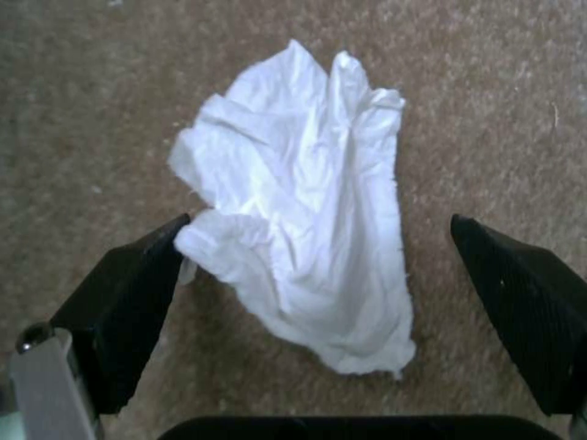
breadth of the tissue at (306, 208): 7.3 cm
